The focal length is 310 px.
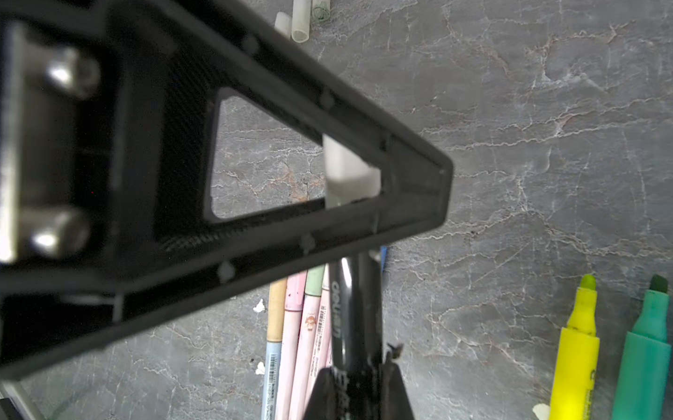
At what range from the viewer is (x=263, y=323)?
24.4 centimetres

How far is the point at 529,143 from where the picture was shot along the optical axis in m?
0.177

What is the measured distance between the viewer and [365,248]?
2.71 inches

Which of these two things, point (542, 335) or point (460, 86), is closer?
point (542, 335)

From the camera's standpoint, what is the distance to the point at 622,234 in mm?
148

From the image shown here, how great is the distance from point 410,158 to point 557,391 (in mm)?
143

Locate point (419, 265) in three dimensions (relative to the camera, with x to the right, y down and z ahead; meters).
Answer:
(0.052, 0.032, 0.194)

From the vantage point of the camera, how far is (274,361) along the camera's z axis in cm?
22.0

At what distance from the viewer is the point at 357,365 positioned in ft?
0.273

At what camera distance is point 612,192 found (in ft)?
0.504

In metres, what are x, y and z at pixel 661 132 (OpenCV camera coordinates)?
(0.163, -0.036, 0.148)

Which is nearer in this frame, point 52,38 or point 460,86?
point 52,38

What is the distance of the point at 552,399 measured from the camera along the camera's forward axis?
5.62 inches

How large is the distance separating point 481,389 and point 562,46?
18.9 centimetres

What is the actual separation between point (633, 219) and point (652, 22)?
10.3 centimetres

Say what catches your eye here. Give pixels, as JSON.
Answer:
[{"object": "black pen", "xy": [355, 316]}]

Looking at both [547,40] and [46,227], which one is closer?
[46,227]

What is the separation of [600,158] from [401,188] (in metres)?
0.155
